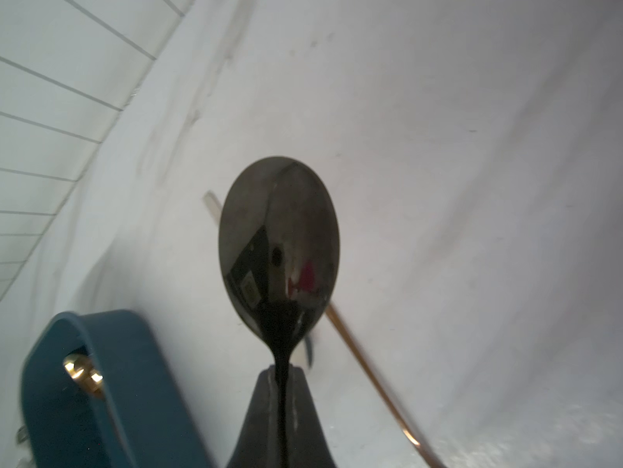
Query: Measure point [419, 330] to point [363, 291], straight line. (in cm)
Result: 4.0 centimeters
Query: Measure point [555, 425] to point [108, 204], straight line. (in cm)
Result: 42.3 centimeters
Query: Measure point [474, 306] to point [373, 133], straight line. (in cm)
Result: 11.9 centimeters
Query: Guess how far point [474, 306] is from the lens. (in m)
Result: 0.167 meters
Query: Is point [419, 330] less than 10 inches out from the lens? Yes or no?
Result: yes
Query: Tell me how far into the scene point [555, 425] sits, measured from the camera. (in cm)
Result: 15.5 centimeters
